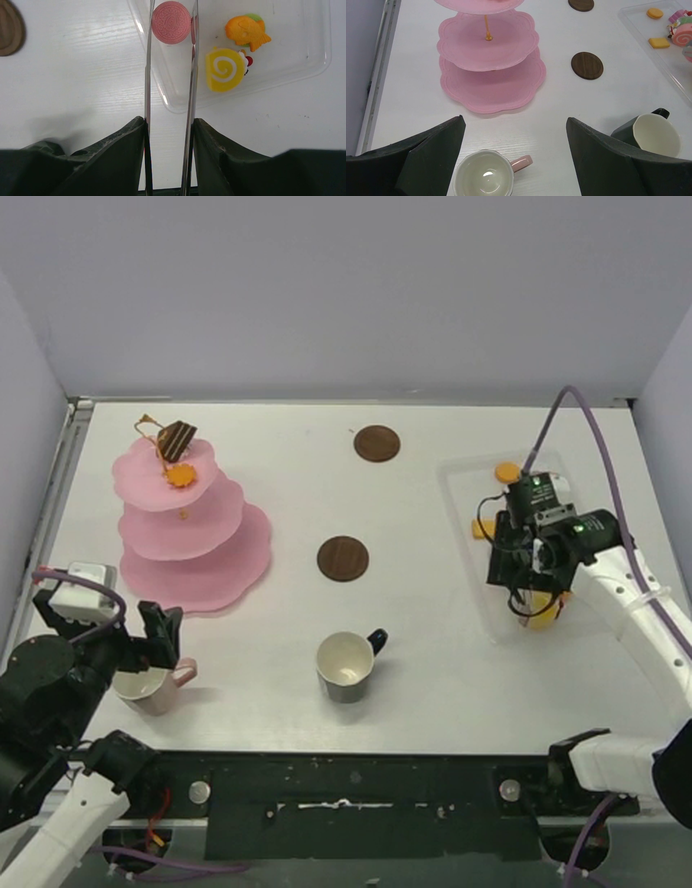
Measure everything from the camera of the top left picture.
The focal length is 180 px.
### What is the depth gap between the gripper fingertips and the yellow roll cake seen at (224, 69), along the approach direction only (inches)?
3.8

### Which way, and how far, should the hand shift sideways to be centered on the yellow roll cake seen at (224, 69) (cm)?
7.3 to the right

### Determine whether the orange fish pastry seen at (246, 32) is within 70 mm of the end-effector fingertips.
No.

